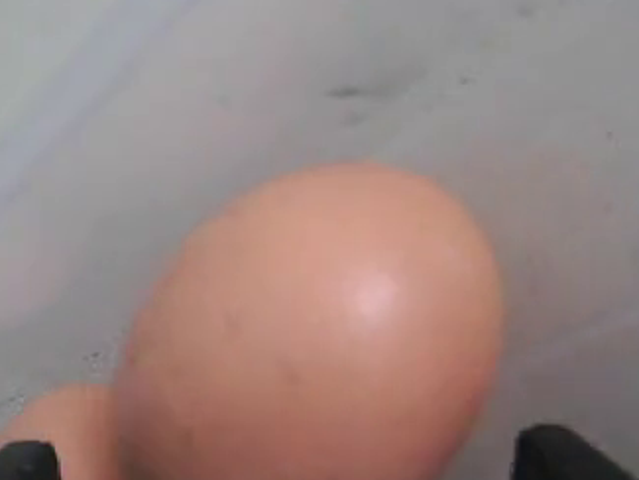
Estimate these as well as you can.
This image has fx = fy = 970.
Prompt: Need depth of the spot at (425, 22) from the camera.
Response: ~14.5 cm

Prompt: How do the spot at (195, 309) and the spot at (549, 396) compare, which is closer to the camera?
Response: the spot at (195, 309)

Prompt: Depth to the spot at (170, 158), please.
Response: ~17.9 cm

